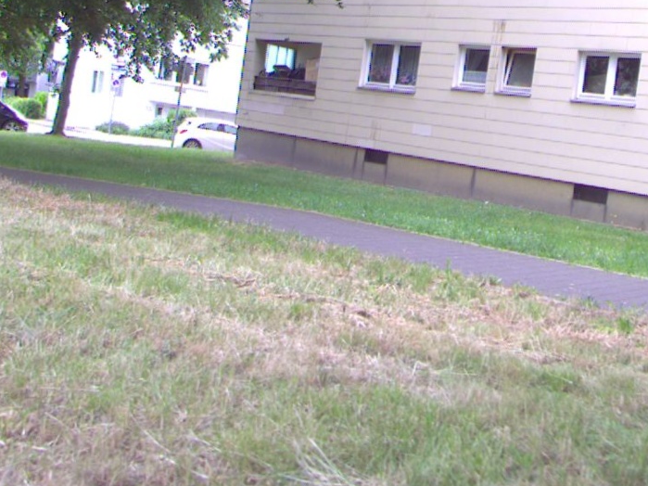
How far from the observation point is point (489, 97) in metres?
19.3

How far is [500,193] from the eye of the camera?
19132mm

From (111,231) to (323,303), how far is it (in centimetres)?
291

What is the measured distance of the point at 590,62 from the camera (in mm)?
18218

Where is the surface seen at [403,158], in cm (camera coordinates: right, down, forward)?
(190, -192, 2127)

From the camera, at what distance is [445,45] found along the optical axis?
20272 mm

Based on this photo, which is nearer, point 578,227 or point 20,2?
point 578,227

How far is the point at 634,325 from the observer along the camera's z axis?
7021mm

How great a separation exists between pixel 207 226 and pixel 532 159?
10.2 metres

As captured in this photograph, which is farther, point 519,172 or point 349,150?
point 349,150

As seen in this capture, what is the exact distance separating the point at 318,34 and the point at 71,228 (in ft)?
52.8

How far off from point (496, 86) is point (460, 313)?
12993 mm

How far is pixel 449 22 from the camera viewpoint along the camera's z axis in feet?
66.3

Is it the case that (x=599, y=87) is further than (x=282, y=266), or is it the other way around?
(x=599, y=87)

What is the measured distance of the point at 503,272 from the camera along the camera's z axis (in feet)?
31.1

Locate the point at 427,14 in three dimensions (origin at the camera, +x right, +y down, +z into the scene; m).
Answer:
(2.41, -5.07, 20.70)

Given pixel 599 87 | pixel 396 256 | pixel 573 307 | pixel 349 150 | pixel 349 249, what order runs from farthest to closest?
pixel 349 150
pixel 599 87
pixel 349 249
pixel 396 256
pixel 573 307

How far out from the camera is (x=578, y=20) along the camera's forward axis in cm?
1758

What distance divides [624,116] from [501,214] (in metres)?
3.11

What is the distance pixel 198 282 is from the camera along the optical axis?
22.8ft

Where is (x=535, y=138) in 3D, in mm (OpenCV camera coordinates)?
(4369, -2059, 18405)

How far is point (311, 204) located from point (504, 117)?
651 centimetres

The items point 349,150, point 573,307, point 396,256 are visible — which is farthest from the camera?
point 349,150
